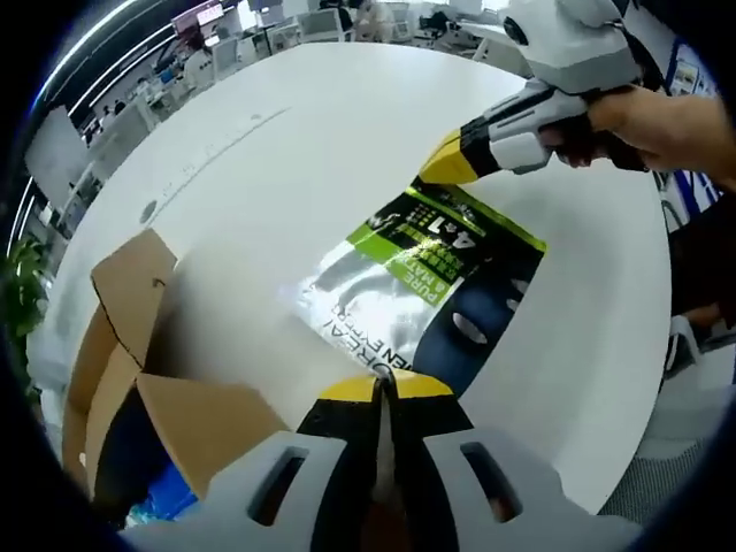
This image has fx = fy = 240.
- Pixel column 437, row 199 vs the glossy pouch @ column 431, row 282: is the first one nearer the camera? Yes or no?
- no
